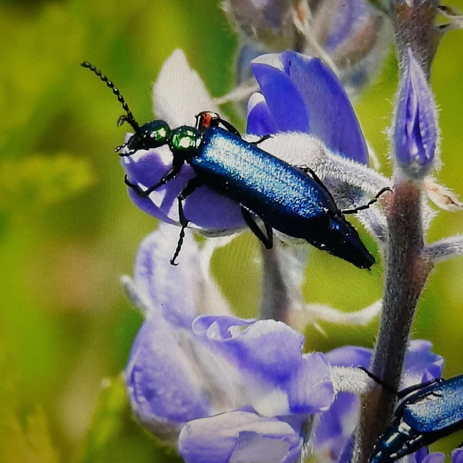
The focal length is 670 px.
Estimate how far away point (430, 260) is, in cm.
3.4
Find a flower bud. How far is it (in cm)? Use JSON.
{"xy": [415, 121], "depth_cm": 3.4}
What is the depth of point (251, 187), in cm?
3.3
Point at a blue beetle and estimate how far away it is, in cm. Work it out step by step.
Pixel: (249, 182)
Edge pixels: (84, 64), (373, 258)
Apparent size = sqrt((373 - 84)**2 + (258 - 64)**2) = 348 px
Real size ~ 1.7 cm
Distance from the camera = focal length * real size / apparent size = 670 * 1.7 / 348 = 3.3 cm
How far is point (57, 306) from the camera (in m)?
0.034
